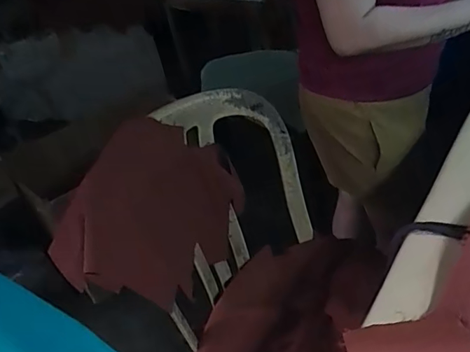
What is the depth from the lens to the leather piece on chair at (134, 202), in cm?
81.0
